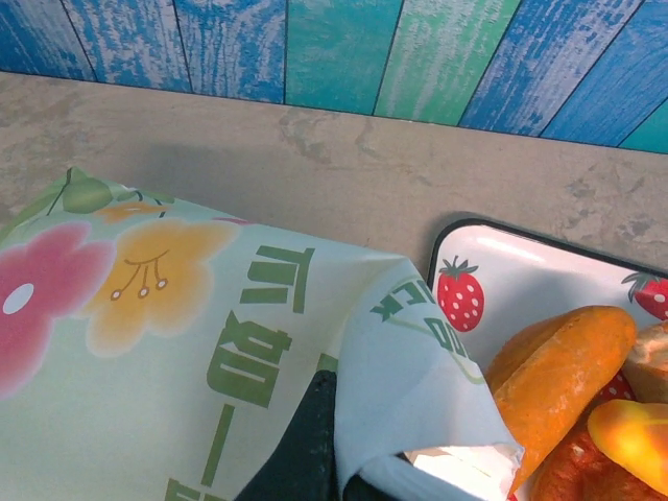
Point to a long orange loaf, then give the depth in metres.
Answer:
[558,366], 0.260 metres

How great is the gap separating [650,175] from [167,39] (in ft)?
1.66

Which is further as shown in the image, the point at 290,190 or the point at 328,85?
the point at 328,85

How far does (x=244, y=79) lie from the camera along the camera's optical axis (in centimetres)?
40.5

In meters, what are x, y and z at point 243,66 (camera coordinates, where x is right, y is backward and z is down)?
(-0.089, -0.391, -0.178)

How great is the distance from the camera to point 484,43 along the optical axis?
361 millimetres

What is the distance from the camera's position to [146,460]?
0.12 m

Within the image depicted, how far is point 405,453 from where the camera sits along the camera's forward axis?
70 mm

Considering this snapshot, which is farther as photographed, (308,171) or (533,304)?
(308,171)

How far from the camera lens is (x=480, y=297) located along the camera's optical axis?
0.34 metres

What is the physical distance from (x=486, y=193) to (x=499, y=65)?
0.394 feet

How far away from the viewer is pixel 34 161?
0.34 m

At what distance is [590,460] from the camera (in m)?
0.27

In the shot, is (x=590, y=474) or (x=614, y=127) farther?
(x=614, y=127)

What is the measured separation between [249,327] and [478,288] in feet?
0.83

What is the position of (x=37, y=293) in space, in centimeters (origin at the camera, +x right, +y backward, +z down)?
(-11.8, -15.9, 1.7)

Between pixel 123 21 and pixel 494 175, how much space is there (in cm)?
37.0

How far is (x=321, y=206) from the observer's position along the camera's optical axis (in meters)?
0.36
